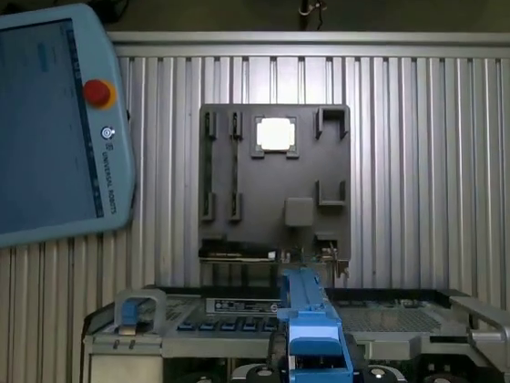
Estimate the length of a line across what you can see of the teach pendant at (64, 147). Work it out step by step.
Real size ≈ 29.6 cm
Edges: (64, 5), (64, 236)
Size in the image = 236 - 5 = 231 px
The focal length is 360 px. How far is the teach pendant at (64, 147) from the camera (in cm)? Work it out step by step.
Depth = focal length * real size / size in the image = 360 * 29.6 / 231 = 46.1 cm
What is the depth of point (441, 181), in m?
0.496
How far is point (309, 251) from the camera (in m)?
0.477
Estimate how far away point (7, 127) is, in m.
0.466
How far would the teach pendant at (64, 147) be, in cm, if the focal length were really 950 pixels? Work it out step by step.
Depth = focal length * real size / size in the image = 950 * 29.6 / 231 = 121.7 cm
